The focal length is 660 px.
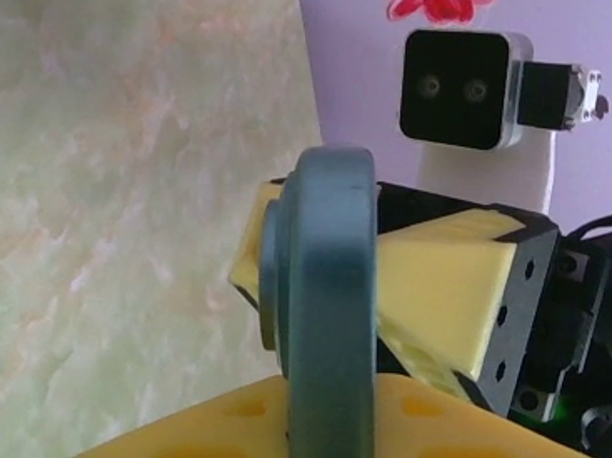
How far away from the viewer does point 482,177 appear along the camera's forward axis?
237 millimetres

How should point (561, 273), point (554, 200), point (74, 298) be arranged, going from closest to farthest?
1. point (561, 273)
2. point (74, 298)
3. point (554, 200)

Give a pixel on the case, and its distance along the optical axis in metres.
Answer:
(321, 267), 0.060 metres

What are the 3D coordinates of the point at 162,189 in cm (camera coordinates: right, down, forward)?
(-8.4, -2.4, 38.6)

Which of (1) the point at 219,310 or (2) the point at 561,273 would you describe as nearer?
(2) the point at 561,273

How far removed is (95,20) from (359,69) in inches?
14.72

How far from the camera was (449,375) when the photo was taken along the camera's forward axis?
0.160m

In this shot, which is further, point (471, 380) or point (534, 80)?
point (534, 80)

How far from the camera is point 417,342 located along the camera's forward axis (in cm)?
15.6

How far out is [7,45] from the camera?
10.67 inches

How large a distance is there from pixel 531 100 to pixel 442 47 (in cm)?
3.6

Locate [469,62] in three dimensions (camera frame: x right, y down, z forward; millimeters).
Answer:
(57, -58, 222)

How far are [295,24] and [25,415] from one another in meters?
0.436

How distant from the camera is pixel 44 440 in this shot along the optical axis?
294 mm

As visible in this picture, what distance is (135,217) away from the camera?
36.0 cm

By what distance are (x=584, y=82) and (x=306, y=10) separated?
1.532 feet

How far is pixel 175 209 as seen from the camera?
40.0 cm

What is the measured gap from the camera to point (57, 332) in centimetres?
30.2
